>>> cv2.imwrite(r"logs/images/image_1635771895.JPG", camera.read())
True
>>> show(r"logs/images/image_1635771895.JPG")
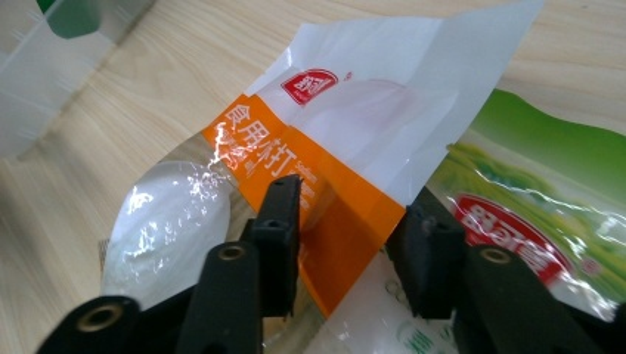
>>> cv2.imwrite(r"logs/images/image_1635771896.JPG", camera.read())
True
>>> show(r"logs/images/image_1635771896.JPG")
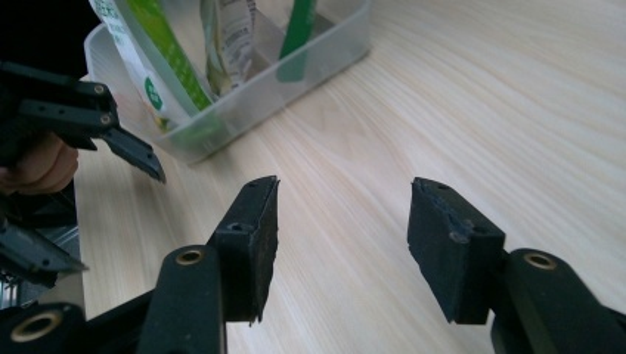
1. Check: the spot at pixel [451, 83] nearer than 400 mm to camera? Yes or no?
Yes.
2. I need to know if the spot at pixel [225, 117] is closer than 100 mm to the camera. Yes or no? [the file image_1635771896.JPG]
No.
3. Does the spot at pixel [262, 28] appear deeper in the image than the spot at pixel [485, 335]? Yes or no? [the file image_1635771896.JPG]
Yes.
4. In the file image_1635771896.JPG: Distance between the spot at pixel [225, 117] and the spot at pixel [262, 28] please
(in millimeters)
161
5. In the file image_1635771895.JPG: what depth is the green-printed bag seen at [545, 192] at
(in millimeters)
116
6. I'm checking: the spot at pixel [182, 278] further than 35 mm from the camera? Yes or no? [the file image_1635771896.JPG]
Yes.
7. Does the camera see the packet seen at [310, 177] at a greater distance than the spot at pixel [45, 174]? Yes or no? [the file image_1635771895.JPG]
No.
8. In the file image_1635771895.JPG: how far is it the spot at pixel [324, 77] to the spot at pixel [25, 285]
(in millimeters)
248
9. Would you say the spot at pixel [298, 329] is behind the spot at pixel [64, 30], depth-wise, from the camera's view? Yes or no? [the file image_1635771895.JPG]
No.
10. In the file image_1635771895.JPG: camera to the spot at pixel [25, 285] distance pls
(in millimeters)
222
